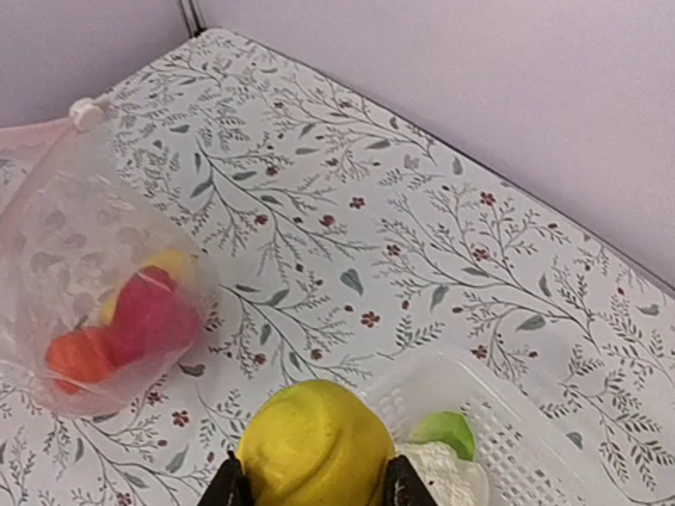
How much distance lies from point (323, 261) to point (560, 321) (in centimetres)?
24.5

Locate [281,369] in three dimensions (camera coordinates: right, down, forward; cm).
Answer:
(-5.1, 10.7, 42.7)

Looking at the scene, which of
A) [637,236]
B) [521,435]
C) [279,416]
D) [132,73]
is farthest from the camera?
[132,73]

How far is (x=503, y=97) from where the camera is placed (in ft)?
1.526

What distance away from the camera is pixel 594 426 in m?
0.364

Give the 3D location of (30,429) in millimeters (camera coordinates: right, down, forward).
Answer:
(-315, 188, 403)

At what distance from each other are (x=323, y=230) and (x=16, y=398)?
1.281ft

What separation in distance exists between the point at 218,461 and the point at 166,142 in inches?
17.13

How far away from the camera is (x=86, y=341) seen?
36.4 centimetres

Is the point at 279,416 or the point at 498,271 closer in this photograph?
the point at 279,416

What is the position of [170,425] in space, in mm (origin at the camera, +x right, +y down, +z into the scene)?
(-151, 160, 403)

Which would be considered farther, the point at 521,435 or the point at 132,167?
the point at 132,167

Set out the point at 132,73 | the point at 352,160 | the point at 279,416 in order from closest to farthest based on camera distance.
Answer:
the point at 279,416, the point at 352,160, the point at 132,73

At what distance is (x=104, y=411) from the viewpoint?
16.09 inches

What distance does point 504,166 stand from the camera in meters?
0.532

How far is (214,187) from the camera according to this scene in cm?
56.2

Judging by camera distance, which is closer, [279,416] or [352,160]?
[279,416]

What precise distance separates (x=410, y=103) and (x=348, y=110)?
0.280ft

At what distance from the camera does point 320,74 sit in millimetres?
669

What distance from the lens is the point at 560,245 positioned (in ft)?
1.538

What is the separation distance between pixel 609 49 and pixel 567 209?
0.204m

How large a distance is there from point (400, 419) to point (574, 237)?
28.8cm

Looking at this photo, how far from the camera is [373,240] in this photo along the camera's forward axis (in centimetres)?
49.7
